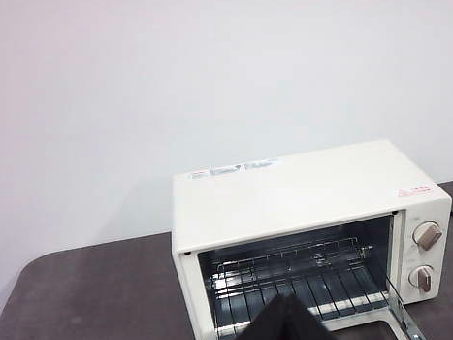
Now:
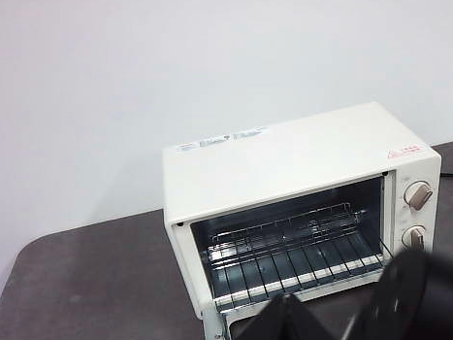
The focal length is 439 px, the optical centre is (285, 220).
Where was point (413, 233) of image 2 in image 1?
[421, 273]
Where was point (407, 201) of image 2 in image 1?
[416, 241]
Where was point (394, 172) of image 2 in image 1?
[404, 211]
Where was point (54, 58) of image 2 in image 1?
[73, 81]
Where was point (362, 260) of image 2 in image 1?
[367, 297]
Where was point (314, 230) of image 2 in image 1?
[320, 263]
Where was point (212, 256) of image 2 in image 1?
[217, 285]
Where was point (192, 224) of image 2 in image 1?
[199, 254]
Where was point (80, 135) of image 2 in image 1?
[93, 156]
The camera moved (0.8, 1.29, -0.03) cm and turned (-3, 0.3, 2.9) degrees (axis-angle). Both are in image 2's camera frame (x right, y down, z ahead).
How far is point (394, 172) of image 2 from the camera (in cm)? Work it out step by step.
In image 1: (404, 211)
Lens distortion: small
Without the rotation = (404, 211) rotated by (3, -0.3, -2.9) degrees = (401, 182)
Parallax in y = 182 - 172 = 10 px
Pixels from centre = 182 - 220 = -38 px
Depth = (focal length * move down - pixels from centre * move ahead) / parallax = (439 * 1.29 - (-38) * (-0.03)) / 10 = (566.31 - 1.14) / 10 = 565.17 / 10 = 56.5 cm
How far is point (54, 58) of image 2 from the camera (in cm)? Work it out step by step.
In image 1: (73, 81)
Lens distortion: small
Without the rotation = (73, 81) rotated by (3, -0.3, -2.9) degrees = (59, 66)
Parallax in y = 66 - 58 = 8 px, too small to triangulate
Depth by eye ~ 73.6 cm
